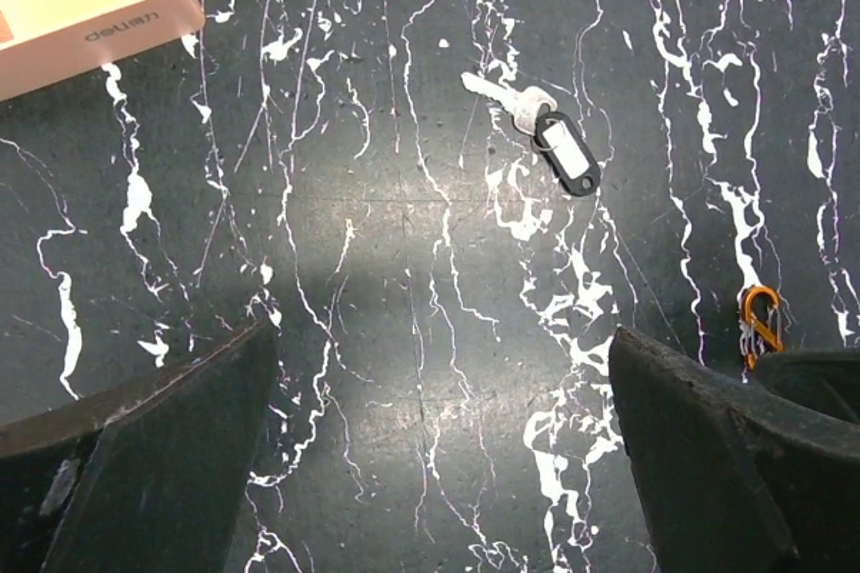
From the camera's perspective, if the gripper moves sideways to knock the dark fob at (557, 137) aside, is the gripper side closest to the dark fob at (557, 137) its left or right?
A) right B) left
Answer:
A) right
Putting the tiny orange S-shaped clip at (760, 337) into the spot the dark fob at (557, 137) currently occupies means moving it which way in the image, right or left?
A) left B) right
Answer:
A) left
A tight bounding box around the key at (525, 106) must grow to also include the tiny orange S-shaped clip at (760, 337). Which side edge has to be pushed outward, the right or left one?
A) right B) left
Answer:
A) right
